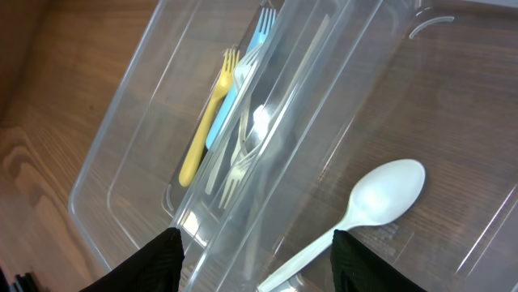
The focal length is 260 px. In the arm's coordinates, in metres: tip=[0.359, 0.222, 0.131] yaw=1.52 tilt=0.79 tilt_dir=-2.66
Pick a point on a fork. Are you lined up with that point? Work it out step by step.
Fork: at (193, 157)
Spot straight below the gripper: (335, 222)
Offset right in the picture ≈ -0.147 m
Offset up in the picture ≈ 0.064 m
Picture right, in the arm's axes = (cos(yaw), sin(yaw)) = (cos(1.52), sin(1.52)) = (0.051, 0.999)
Picture up, in the arm's axes = (-sin(yaw), cos(yaw)) = (-0.999, 0.051)
Move = offset right × picture right + offset up × picture up = -0.147 × (0.051, 0.999) + 0.064 × (-0.999, 0.051) = (-0.071, -0.144) m
New position = tip + move = (0.359, 0.222) + (-0.071, -0.144) = (0.288, 0.078) m
Distance to move = √((-0.071)² + (-0.144)²) = 0.161 m
Lined up (within 0.02 m)? 0.161 ≥ 0.02, so no
